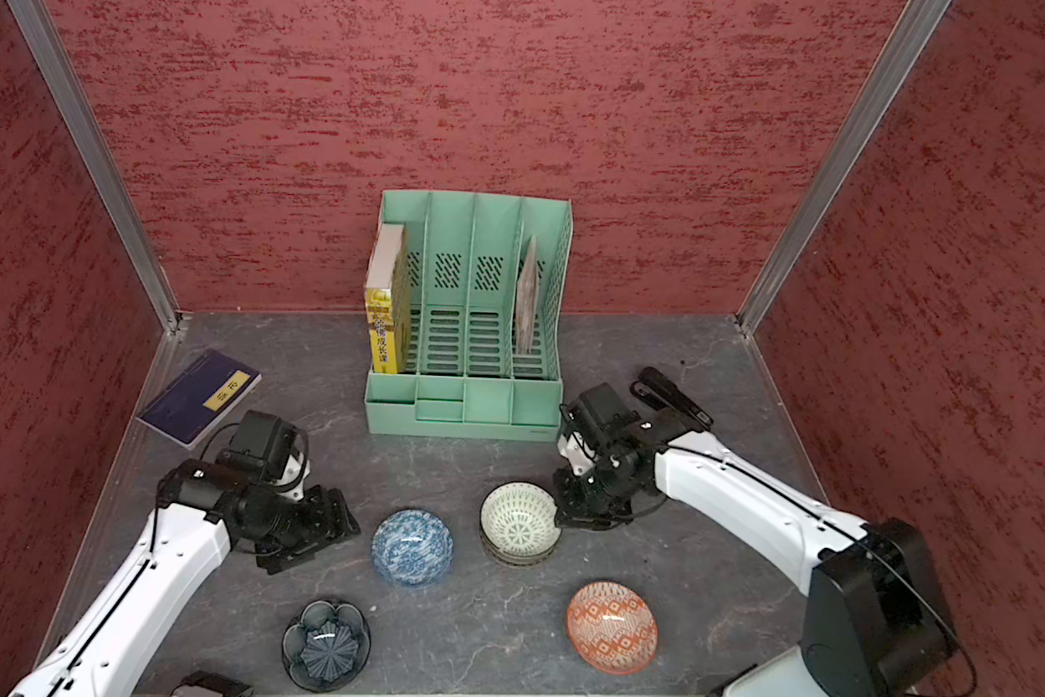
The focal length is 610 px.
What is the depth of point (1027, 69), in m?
0.690
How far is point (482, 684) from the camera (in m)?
0.804
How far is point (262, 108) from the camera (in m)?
0.937
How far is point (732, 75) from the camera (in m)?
0.894
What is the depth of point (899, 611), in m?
0.472
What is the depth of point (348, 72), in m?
0.891
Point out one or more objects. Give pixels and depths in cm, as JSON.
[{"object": "dark flower pattern bowl", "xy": [325, 645], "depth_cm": 82.3}, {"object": "yellow book", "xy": [386, 283], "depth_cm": 90.2}, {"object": "pink thin book", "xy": [528, 279], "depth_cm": 103.0}, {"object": "green desk file organizer", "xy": [486, 273], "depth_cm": 118.2}, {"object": "orange patterned bowl", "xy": [613, 628], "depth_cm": 84.0}, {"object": "navy blue notebook", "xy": [194, 399], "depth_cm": 109.2}]
